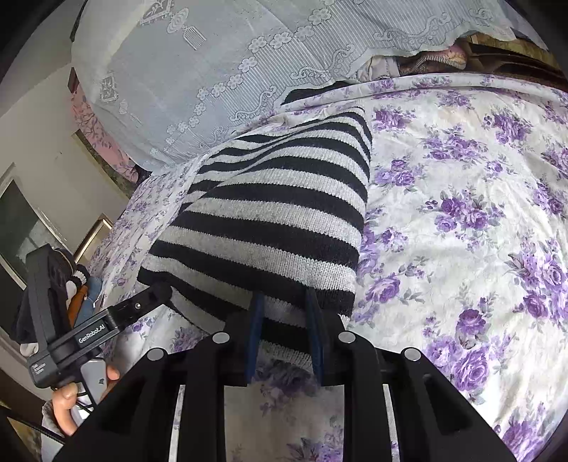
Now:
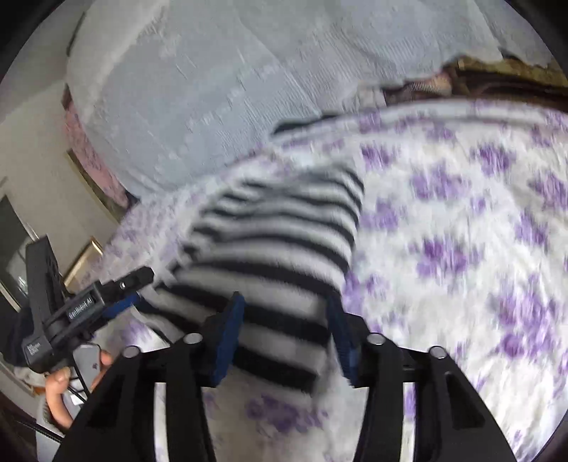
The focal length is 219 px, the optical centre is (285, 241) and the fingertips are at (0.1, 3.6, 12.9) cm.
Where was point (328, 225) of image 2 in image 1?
[338, 174]
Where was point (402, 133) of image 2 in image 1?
[416, 98]
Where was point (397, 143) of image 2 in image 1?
[411, 107]
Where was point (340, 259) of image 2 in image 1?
[354, 212]
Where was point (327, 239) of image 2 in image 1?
[338, 189]
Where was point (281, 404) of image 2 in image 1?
[289, 363]
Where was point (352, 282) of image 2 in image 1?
[367, 236]
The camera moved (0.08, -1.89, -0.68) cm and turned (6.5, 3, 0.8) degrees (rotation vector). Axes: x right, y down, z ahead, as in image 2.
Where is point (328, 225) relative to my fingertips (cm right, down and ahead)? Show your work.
Match in image 1: (338, 174)
Lens distortion: too large to triangulate
Depth ~ 17.0 cm
Right of the camera = (x - centre x) * depth / focal length = (328 - 285) * 17.0 / 219 = 3.3 cm
Down from the camera = (y - centre y) * depth / focal length = (225 - 241) * 17.0 / 219 = -1.2 cm
From the fingertips = (right, down, depth) - fingertips = (3.3, -1.2, 17.0) - (0.1, 3.6, 12.9) = (3.2, -4.8, 4.1) cm
Would the fingertips close on that exact spot? no
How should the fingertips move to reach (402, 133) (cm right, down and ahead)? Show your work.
Match in image 1: (416, 98)
Lens distortion: too large to triangulate
Depth ~ 24.0 cm
Right of the camera ~ 15.9 cm
Down from the camera ~ -14.7 cm
From the fingertips = (right, down, depth) - fingertips = (15.9, -14.7, 24.0) - (0.1, 3.6, 12.9) = (15.8, -18.3, 11.1) cm
Would the fingertips close on that exact spot? no
